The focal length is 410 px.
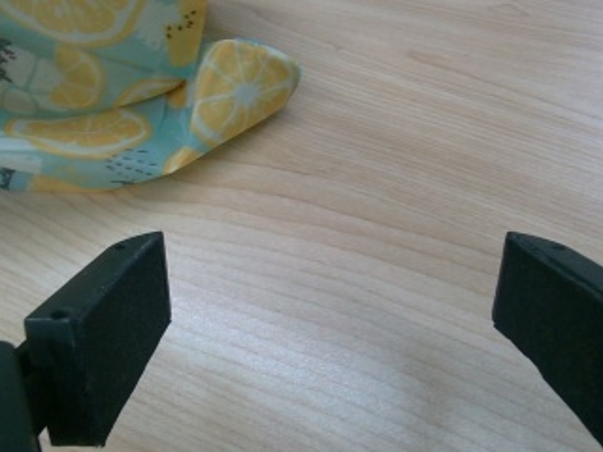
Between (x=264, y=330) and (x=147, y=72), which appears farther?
(x=147, y=72)

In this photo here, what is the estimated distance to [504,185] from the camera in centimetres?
16.4

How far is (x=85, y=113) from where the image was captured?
0.550ft

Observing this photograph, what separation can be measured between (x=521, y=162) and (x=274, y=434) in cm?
14.1

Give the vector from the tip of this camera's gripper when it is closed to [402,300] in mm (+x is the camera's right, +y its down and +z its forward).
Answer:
(27, 19, 29)

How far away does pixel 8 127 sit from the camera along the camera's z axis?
0.513 feet

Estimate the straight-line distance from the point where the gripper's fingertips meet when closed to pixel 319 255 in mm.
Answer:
39

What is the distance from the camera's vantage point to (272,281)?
0.147 m

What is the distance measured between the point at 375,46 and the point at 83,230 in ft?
0.540

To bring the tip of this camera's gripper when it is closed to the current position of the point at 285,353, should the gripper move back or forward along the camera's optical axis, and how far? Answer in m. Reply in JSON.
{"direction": "forward", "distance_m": 0.021}

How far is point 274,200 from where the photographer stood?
6.49 inches

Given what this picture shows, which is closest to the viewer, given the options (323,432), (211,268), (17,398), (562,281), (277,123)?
(17,398)

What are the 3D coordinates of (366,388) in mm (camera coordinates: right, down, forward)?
(20, 51, 127)

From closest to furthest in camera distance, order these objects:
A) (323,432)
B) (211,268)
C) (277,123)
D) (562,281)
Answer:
(562,281) < (323,432) < (211,268) < (277,123)

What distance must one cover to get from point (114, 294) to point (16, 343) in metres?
0.096

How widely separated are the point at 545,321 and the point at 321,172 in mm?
107

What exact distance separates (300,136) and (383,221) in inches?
2.17

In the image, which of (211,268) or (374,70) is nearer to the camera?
(211,268)

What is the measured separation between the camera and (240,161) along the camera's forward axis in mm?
176

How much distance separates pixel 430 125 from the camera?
0.597 ft

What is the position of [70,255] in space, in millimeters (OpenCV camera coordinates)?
(-88, 11, 155)

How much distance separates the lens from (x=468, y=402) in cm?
12.3

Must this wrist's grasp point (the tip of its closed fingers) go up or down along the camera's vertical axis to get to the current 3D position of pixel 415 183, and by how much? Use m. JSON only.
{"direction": "up", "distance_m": 0.024}

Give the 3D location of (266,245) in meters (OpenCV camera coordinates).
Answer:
(-0.013, 0.007, 0.154)

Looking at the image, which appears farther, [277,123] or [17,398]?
[277,123]

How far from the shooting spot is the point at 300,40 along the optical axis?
21.6 cm
